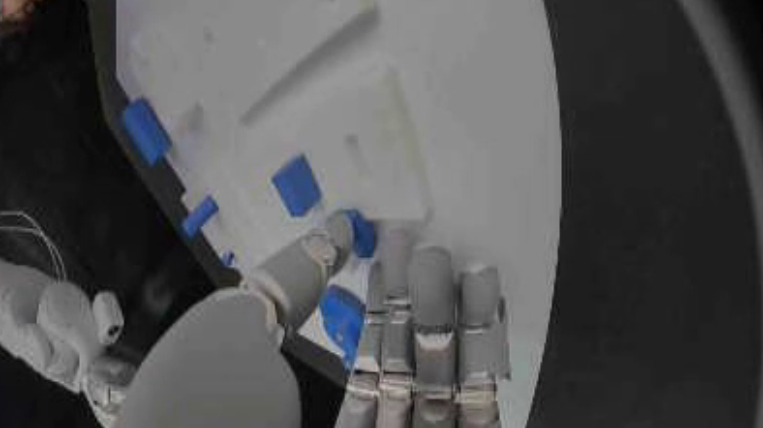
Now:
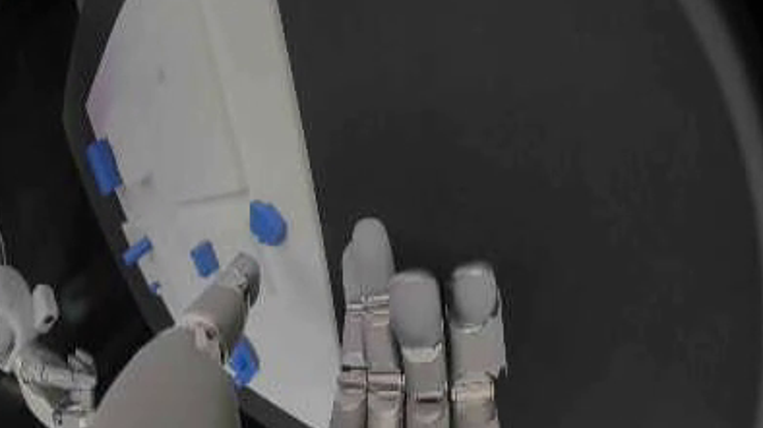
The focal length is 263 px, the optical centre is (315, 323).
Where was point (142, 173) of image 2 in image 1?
[186, 110]
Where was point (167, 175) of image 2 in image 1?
[219, 85]
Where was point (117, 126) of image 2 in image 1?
[144, 60]
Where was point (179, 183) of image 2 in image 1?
[237, 84]
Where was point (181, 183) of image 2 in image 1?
[240, 81]
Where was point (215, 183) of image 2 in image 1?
[303, 37]
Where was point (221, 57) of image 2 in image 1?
out of view
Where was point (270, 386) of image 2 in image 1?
hidden
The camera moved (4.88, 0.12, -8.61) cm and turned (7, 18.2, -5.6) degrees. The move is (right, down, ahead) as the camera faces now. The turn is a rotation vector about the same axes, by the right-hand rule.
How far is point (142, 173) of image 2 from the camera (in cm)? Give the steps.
In image 1: (186, 110)
Lens distortion: too large to triangulate
Estimated depth ≈ 22.2 cm
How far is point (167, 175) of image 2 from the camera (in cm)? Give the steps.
In image 1: (219, 85)
Lens distortion: too large to triangulate
Estimated depth ≈ 20.6 cm
